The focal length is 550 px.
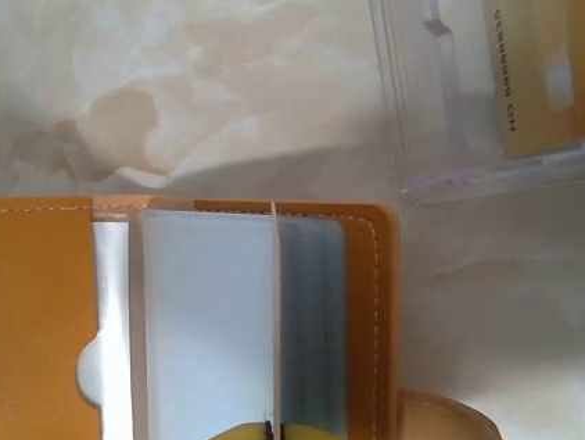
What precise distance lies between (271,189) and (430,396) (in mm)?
67

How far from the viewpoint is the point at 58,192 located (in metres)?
0.176

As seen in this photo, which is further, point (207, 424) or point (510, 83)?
point (207, 424)

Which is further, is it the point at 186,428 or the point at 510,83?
the point at 186,428

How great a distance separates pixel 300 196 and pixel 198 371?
5.2cm

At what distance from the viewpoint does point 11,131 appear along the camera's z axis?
182 mm

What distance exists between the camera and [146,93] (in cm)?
16.1

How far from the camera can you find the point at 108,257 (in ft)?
0.513

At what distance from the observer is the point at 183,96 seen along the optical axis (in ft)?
0.514

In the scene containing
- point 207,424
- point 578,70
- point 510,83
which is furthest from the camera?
point 207,424

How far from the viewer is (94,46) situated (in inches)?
6.58

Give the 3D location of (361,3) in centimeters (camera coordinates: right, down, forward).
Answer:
(1.7, -5.3, 13.7)

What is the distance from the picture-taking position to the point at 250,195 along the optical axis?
0.494 feet

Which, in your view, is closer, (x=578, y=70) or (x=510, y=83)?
(x=578, y=70)

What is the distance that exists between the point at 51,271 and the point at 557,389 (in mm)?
134

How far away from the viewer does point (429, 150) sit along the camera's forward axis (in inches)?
5.22

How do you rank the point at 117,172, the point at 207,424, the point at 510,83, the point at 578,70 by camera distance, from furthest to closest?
the point at 117,172 > the point at 207,424 > the point at 510,83 > the point at 578,70

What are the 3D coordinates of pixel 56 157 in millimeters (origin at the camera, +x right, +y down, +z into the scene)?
(-77, -20, 176)

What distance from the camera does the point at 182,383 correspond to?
14.1 centimetres

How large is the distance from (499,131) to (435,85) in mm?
18

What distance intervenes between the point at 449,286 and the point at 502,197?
0.079 feet

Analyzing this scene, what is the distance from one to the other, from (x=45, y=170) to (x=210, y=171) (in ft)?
0.206

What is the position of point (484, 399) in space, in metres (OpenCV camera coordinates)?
(0.046, 0.043, 0.131)
